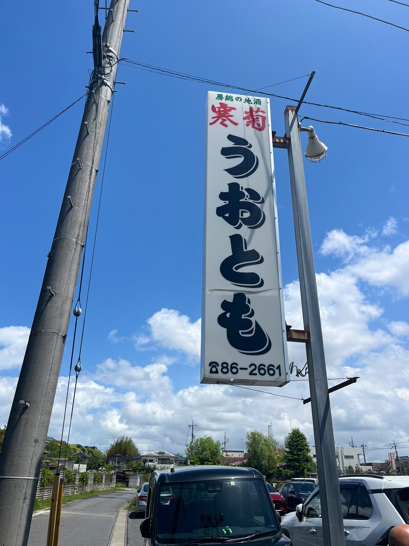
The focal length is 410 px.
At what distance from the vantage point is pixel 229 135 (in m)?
6.16

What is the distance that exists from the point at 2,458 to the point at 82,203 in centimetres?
276

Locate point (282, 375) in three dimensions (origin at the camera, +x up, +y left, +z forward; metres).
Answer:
(-1.14, -0.87, 4.57)

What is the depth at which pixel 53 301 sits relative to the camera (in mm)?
4191

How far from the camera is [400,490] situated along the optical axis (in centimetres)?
486

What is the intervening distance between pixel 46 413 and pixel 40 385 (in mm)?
260

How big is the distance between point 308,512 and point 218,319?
3.63 m

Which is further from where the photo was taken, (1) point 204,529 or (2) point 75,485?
(2) point 75,485

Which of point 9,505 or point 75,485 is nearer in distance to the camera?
point 9,505

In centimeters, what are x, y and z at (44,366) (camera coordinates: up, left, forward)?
(-88, 150, 389)

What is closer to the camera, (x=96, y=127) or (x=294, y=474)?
(x=96, y=127)

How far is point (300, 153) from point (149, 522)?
5086 millimetres

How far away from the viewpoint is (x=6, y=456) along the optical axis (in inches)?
141

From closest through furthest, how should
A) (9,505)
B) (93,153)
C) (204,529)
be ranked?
(9,505), (204,529), (93,153)

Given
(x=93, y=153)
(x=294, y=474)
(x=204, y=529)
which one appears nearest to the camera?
(x=204, y=529)

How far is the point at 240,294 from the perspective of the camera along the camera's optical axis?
16.5 feet

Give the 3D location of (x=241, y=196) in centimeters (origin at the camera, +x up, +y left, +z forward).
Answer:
(105, -51, 565)

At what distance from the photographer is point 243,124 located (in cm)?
627

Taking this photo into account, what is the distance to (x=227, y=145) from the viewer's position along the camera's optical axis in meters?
6.05

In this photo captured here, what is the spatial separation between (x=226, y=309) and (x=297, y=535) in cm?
404

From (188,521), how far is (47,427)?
76.9 inches

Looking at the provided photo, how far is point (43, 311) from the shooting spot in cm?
414

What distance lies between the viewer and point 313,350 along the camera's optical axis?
4.63 metres
